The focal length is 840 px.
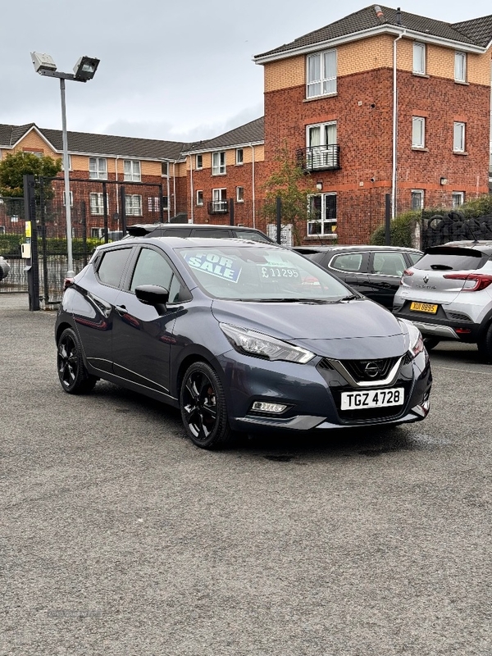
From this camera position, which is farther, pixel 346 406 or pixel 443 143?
pixel 443 143

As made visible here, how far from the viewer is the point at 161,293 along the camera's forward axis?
21.3 feet

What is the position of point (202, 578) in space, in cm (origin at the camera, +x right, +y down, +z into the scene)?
(-19, 109, 365)

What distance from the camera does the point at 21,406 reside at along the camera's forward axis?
25.3 ft

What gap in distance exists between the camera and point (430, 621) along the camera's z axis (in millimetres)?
3230

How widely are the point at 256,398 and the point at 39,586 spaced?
91.7 inches

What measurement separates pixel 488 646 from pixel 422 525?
1.34 meters

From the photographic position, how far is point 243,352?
5.72 m

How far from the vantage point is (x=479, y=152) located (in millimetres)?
38250

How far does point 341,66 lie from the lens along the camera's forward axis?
35.5m

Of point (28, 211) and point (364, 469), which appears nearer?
point (364, 469)

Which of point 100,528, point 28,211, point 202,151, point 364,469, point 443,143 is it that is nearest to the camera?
point 100,528

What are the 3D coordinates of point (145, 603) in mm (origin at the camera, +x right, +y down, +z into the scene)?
(-408, 1118, 3395)

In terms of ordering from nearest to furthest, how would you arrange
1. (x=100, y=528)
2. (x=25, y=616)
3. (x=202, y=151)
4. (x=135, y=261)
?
1. (x=25, y=616)
2. (x=100, y=528)
3. (x=135, y=261)
4. (x=202, y=151)

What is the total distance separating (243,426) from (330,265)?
24.8 ft

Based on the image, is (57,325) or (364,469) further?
(57,325)

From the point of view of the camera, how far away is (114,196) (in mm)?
19562

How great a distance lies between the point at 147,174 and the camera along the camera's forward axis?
71688 mm

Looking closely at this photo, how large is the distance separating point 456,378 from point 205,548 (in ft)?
19.9

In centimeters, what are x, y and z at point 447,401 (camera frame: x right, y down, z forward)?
(192, 70, 798)

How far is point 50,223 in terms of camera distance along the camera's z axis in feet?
61.1

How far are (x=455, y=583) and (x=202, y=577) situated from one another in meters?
1.09

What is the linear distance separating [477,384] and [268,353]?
13.4ft
